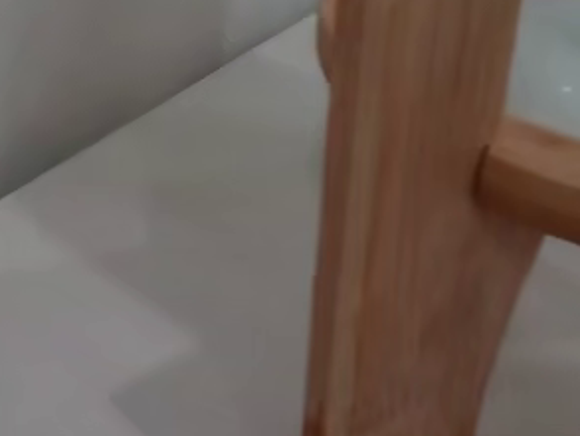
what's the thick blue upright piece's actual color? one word brown
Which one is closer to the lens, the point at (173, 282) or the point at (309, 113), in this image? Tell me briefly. Closer: the point at (173, 282)
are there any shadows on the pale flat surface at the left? yes, there are shadows
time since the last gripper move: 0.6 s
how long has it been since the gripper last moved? it's been 0.6 s since the last gripper move.
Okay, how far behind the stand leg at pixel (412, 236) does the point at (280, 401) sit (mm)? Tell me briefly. Something like 85 mm.
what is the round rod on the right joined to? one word post
